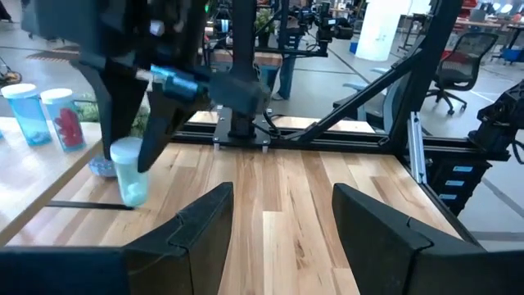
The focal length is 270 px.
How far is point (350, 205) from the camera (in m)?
0.090
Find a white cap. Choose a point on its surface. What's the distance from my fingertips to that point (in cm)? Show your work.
Where the fingertips would meet: at (288, 196), depth ≈ 11.0 cm
White cap: at (124, 150), depth ≈ 21.5 cm
Forward = object depth - fingertip depth = 21.5 - 11.0 = 10.5 cm
Right of the fingertips ≈ -12.3 cm
Down from the fingertips ≈ -1.8 cm
Distance = √(forward² + right² + down²) = √(10.5² + (-12.3)² + (-1.8)²) = 16.3 cm
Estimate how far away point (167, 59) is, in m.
0.190
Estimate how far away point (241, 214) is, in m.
0.428
